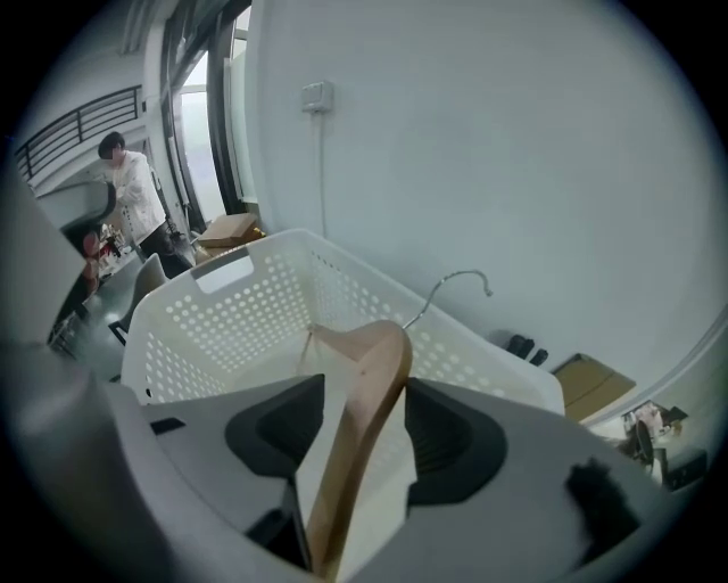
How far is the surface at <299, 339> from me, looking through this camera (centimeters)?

approx. 34.3 cm

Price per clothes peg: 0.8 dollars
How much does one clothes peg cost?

0.8 dollars

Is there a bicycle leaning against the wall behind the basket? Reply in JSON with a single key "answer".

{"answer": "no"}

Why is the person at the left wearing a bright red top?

The top is white, not red.

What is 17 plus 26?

It is 43.

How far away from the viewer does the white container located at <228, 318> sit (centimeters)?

approx. 22.4 cm

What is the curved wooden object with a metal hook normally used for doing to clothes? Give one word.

Hanging

